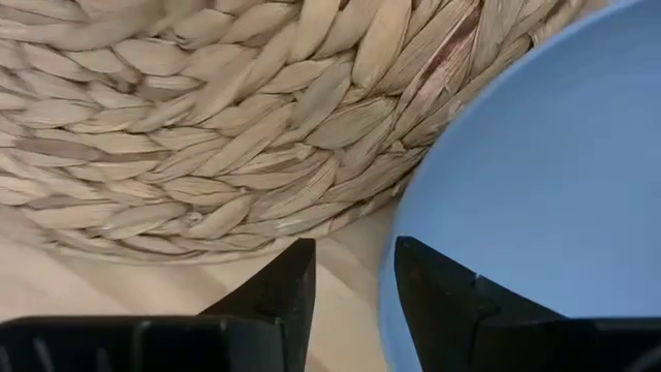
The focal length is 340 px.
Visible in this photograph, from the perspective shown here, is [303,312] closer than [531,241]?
Yes

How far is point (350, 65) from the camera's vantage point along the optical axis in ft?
0.39

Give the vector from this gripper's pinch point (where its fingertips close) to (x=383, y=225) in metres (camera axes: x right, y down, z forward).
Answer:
(0.013, -0.003, 0.032)

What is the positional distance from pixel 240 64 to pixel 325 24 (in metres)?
0.04

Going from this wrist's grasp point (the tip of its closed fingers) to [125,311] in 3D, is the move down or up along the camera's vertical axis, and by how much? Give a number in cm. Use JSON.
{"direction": "down", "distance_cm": 4.4}

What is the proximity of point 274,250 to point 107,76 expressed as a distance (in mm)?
96

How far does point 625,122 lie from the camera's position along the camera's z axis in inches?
4.64

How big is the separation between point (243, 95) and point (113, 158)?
62 millimetres

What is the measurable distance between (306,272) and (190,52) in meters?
0.10

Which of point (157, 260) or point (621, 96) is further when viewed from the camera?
point (157, 260)

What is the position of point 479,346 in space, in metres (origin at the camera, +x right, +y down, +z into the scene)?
(0.028, 0.029, 0.061)

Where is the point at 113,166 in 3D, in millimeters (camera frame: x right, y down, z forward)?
(-89, -9, 139)

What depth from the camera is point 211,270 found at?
6.12 inches

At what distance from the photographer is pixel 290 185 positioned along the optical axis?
135 millimetres

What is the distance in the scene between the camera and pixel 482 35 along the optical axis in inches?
4.39

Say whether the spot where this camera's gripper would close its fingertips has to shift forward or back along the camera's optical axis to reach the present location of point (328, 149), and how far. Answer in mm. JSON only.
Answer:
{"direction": "forward", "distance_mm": 21}

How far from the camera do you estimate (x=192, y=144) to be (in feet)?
0.44

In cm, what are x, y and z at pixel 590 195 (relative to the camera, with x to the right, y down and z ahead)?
(10.3, 0.3, 13.1)

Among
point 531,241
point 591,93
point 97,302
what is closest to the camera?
point 591,93

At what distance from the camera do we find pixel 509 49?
0.11 metres

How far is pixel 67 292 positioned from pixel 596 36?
0.815ft

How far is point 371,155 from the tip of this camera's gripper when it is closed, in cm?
3.7

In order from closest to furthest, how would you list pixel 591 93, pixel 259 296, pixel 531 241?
pixel 259 296 → pixel 591 93 → pixel 531 241

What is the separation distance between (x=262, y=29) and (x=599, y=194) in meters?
0.14

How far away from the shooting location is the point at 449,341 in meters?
0.07

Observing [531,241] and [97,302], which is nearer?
[531,241]

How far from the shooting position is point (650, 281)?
136 millimetres
